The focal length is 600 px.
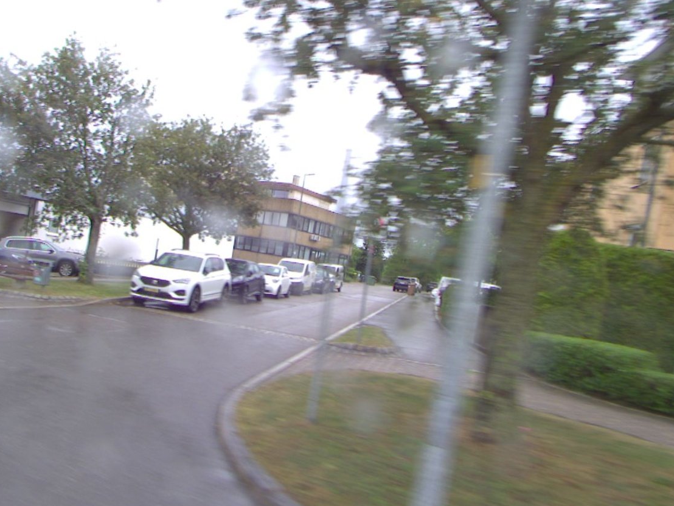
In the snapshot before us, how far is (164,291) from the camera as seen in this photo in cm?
1574

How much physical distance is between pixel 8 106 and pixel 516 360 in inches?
621

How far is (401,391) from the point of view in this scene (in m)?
7.57

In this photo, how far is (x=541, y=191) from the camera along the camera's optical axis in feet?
18.9

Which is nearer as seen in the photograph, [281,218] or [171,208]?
[171,208]

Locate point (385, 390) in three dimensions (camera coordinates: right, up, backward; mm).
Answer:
(588, -1665, -7638)

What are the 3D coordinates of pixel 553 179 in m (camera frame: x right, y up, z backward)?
(2.22, 0.72, -6.66)

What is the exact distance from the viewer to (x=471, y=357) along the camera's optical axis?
12.3 feet

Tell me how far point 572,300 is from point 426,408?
8.56 meters

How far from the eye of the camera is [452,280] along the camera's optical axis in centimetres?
419

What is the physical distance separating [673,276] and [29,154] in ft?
60.3

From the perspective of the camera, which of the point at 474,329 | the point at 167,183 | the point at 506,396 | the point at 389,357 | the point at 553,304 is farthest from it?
the point at 167,183

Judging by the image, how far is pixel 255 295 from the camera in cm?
2366

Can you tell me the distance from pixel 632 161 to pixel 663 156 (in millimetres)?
433

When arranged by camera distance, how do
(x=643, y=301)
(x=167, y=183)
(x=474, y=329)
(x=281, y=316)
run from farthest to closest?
(x=167, y=183)
(x=281, y=316)
(x=643, y=301)
(x=474, y=329)

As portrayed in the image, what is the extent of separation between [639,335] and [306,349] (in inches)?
337

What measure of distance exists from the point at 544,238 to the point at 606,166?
0.83 meters

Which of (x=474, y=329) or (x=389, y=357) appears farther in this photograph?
(x=389, y=357)

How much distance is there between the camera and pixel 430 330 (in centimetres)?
2174

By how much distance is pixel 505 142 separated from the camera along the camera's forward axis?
3.84 metres

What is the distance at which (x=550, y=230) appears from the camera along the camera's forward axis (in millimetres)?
5748

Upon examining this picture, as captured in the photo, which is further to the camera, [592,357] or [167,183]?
[167,183]

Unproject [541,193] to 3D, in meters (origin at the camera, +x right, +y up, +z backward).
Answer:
(1.80, 0.50, -5.72)
